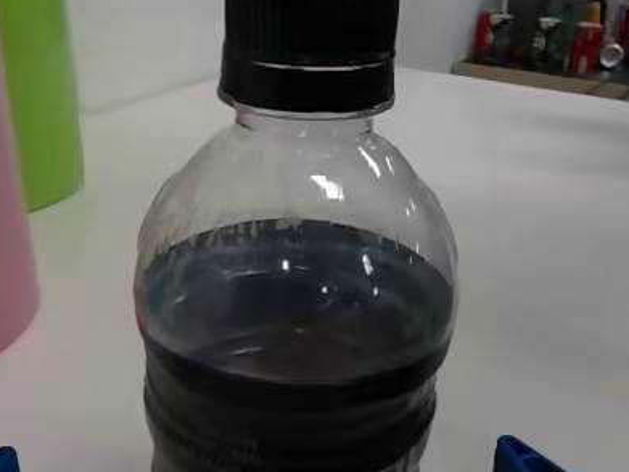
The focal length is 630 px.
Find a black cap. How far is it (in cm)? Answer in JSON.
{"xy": [301, 37], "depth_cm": 9.9}
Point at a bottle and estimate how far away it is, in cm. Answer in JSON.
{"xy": [296, 313], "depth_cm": 10.9}
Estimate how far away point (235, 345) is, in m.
0.111
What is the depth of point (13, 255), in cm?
31.4
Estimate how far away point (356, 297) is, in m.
0.110
